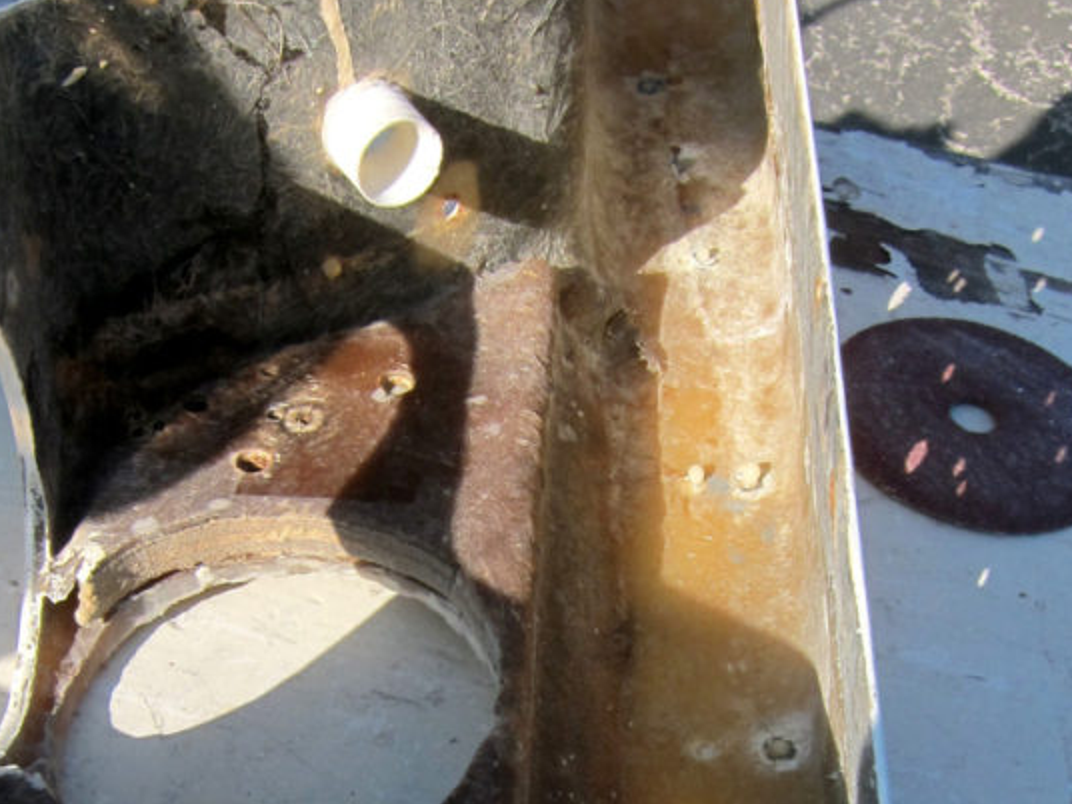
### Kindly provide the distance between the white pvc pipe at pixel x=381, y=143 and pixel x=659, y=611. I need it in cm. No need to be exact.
21 cm.

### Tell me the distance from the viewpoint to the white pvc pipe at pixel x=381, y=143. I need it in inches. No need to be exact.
36 in.

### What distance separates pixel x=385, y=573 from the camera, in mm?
923 mm.

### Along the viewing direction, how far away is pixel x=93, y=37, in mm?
872 mm.

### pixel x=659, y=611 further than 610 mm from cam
Yes.

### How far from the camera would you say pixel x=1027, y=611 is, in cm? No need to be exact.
99 cm.

